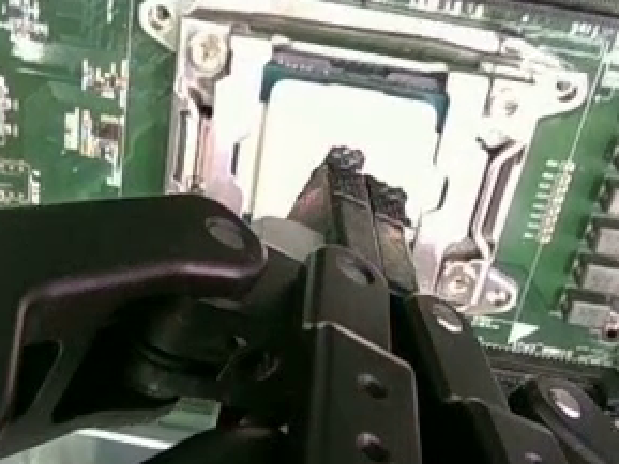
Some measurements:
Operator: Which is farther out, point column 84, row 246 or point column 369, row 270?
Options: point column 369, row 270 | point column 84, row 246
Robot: point column 369, row 270
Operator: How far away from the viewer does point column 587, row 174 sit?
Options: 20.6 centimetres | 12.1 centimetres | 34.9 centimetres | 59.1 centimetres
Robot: 20.6 centimetres
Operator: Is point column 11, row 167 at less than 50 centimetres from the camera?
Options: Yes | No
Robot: Yes
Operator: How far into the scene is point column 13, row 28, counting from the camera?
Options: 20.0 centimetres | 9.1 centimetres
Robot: 20.0 centimetres
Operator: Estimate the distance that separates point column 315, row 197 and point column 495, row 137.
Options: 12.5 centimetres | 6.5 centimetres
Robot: 6.5 centimetres
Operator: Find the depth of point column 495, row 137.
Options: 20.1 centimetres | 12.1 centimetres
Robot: 20.1 centimetres
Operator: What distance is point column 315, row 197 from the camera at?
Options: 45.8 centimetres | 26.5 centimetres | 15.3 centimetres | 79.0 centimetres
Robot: 15.3 centimetres
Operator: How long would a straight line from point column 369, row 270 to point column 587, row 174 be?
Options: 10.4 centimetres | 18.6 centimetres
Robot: 10.4 centimetres
